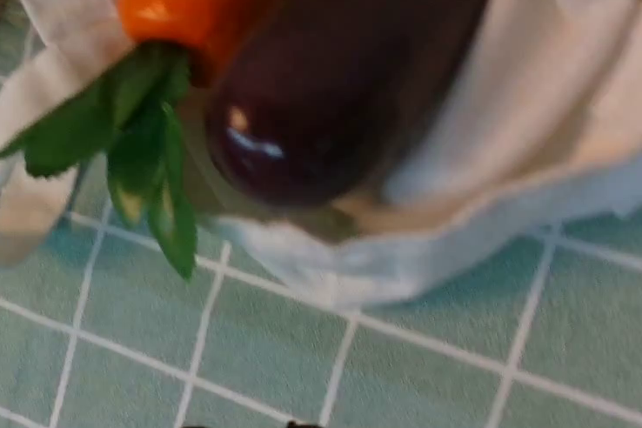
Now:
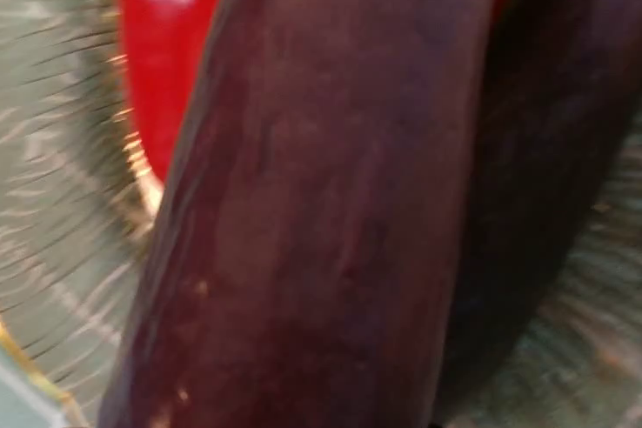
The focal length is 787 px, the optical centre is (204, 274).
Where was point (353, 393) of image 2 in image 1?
moved
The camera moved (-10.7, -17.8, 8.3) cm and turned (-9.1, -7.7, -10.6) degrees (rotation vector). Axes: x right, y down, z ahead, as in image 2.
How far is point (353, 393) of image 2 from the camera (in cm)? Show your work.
Match in image 1: it moved, so can't triangulate
Depth ≈ 9.2 cm
